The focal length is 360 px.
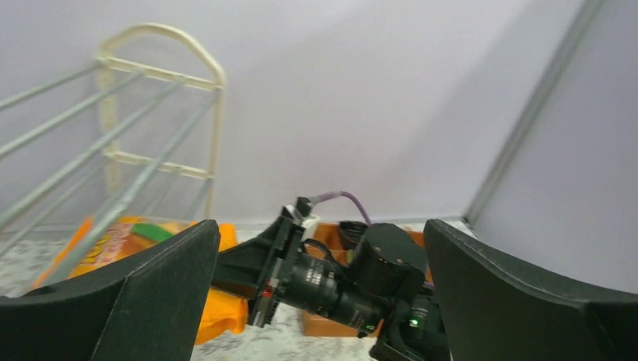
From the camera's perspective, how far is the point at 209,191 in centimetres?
63.2

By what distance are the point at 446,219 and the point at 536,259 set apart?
25.3 centimetres

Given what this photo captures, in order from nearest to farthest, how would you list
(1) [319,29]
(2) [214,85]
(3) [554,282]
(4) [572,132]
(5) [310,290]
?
1. (3) [554,282]
2. (5) [310,290]
3. (2) [214,85]
4. (1) [319,29]
5. (4) [572,132]

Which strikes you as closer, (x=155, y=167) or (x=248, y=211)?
(x=155, y=167)

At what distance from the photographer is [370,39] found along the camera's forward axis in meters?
0.685

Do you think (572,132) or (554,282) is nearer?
(554,282)

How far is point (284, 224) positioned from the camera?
39.0cm

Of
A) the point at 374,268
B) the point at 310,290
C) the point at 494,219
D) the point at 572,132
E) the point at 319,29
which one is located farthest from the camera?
the point at 494,219

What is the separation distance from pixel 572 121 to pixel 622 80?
12.7 centimetres

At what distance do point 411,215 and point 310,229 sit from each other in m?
0.641

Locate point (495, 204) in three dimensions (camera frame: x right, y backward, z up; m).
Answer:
(0.522, -1.029, -0.071)

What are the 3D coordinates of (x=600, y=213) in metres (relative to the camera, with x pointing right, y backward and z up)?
(0.631, -0.768, -0.074)

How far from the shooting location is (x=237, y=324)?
33.3cm

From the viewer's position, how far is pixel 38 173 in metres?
0.631

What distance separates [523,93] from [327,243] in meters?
0.636

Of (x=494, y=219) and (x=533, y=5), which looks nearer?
(x=533, y=5)

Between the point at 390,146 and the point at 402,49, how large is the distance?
0.230 metres

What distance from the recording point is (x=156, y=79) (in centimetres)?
58.5

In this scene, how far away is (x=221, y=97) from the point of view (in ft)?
1.790

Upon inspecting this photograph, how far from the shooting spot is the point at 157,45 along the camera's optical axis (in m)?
0.561

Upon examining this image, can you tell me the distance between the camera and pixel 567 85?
83.7cm

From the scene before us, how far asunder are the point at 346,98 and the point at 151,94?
36.9cm

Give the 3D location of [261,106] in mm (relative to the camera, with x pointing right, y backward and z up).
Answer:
(-111, -691, 144)
